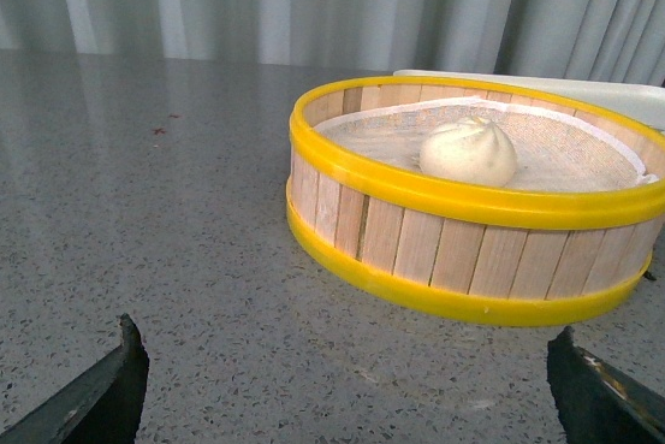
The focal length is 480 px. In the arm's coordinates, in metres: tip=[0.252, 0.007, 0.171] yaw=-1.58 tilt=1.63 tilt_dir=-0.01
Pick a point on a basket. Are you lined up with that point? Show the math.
Basket: pixel (589, 152)
Where the gripper would land if lowered vertically: below the picture
Offset right in the picture ≈ 0.195 m
Offset up in the picture ≈ 0.248 m
Picture right, in the arm's axes = (cos(yaw), sin(yaw)) = (cos(-1.58), sin(-1.58)) = (-0.009, -1.000)
Picture up, in the arm's axes = (-sin(yaw), cos(yaw)) = (1.000, -0.009)
Move = offset right × picture right + offset up × picture up = 0.195 × (-0.009, -1.000) + 0.248 × (1.000, -0.009) = (0.246, -0.197) m
New position = tip + move = (0.252, 0.007) + (0.246, -0.197) = (0.498, -0.190) m
Length of the move = √(0.246² + (-0.197)²) = 0.315 m
Lined up (within 0.02 m)? 0.315 ≥ 0.02, so no
